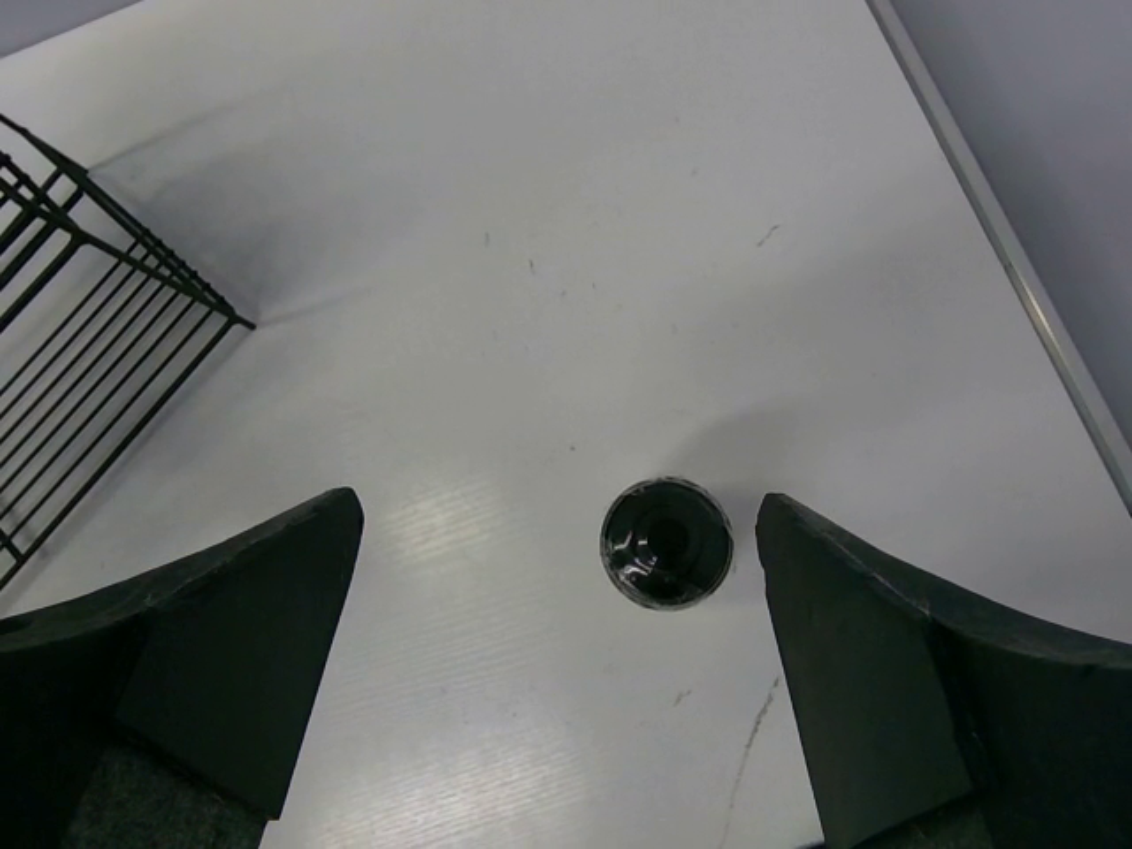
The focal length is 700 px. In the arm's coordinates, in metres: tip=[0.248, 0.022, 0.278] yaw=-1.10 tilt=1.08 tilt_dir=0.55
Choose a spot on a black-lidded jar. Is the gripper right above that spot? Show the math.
Black-lidded jar: at (665, 540)
Spot straight below the gripper: (629, 537)
Error right in the image ≈ 0.015 m
Error up in the image ≈ -0.001 m
Image right, in the arm's axes = (cos(yaw), sin(yaw)) = (cos(-1.10), sin(-1.10)) = (0.454, -0.891)
Image up, in the arm's axes = (-sin(yaw), cos(yaw)) = (0.891, 0.454)
Move = error right × image right + error up × image up = 0.015 × (0.454, -0.891) + (-0.001) × (0.891, 0.454) = (0.006, -0.014) m
Goal = tip + move = (0.248, 0.022) + (0.006, -0.014) = (0.254, 0.008) m
Distance to move = √(0.006² + (-0.014)²) = 0.015 m
Lined up (within 0.02 m)? 0.015 < 0.02, so yes
